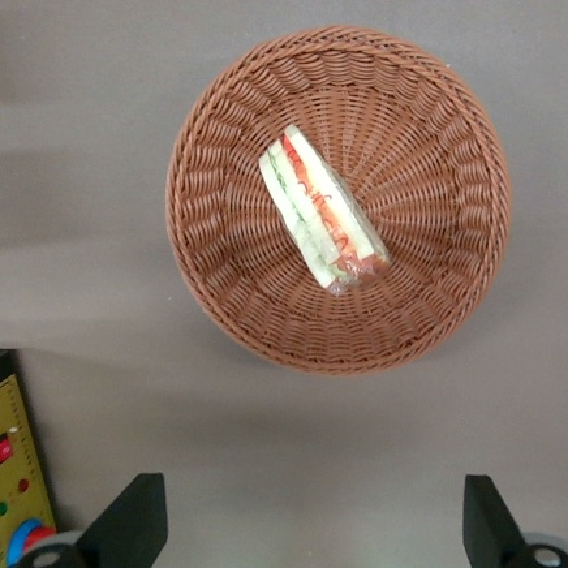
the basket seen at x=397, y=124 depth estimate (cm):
44.2
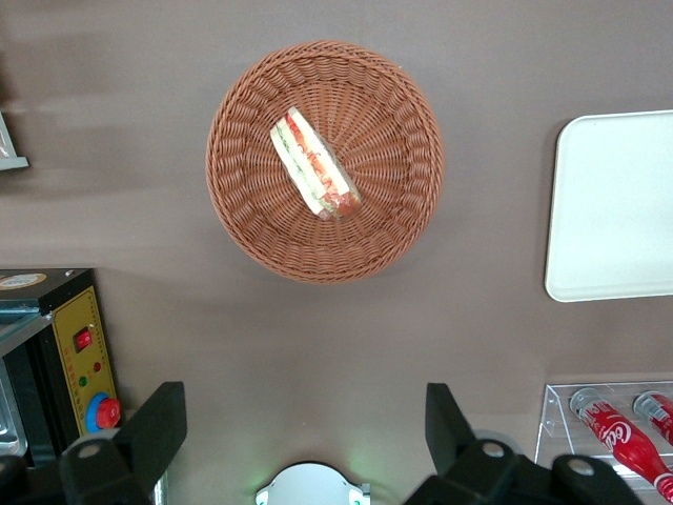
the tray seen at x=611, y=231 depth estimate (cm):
58.5
